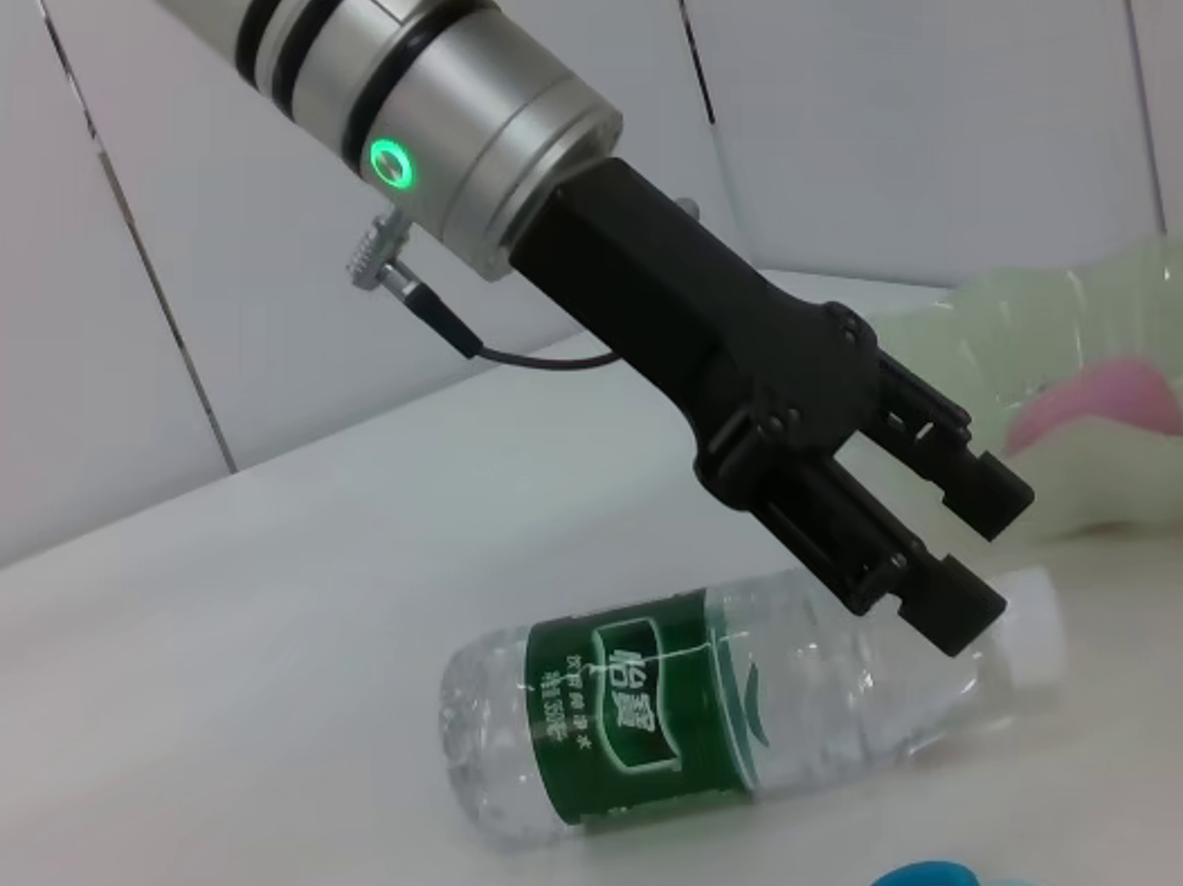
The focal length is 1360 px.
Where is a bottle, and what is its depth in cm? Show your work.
Pixel: (745, 689)
Endpoints: (446, 752), (1062, 629)
Span in pixels = √((1062 − 446)² + (752 − 629)²) = 628 px
Actual span ≈ 17.6 cm
Depth = focal length × actual span / span in pixels = 1360 × 17.6 / 628 = 38.1 cm
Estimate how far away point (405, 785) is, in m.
0.454
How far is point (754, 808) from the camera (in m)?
0.389
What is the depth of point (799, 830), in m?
0.375
